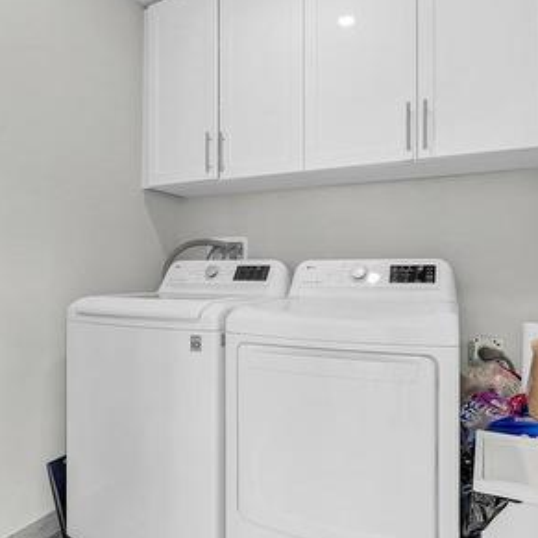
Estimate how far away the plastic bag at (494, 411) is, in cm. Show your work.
Edge pixels: (461, 429), (524, 395)
Physical size: about 25.1 cm
Apparent size = sqrt((524 - 461)^2 + (429 - 395)^2) = 72 px
Focal length: about 440 px
Distance from the camera = focal length * physical size / apparent size = 440 * 25.1 / 72 = 153.4 cm
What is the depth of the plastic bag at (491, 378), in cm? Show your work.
Edge pixels: (461, 378), (520, 380)
Physical size: about 23.0 cm
Apparent size = sqrt((520 - 461)^2 + (380 - 378)^2) = 59 px
Distance from the camera = focal length * physical size / apparent size = 440 * 23.0 / 59 = 171.5 cm
